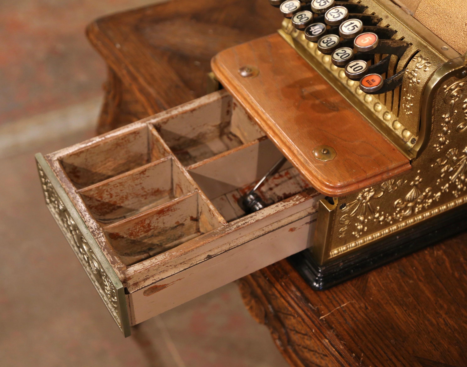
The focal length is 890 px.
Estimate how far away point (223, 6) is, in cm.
110.5
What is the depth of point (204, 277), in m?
0.766
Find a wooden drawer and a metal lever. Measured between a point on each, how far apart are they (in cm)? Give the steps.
Wooden drawer: pixel (176, 205), depth ≈ 78.9 cm
Metal lever: pixel (254, 197), depth ≈ 83.5 cm
Gap in the image plane ≈ 7.1 cm
Depth gap = 83.5 − 78.9 = 4.6 cm
Total distance = √(gap in the image plane² + depth gap²) = √(7.1² + 4.6²) = 8.5 cm
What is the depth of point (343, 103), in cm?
80.0
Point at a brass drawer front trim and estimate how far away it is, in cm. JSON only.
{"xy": [84, 246], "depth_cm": 76.7}
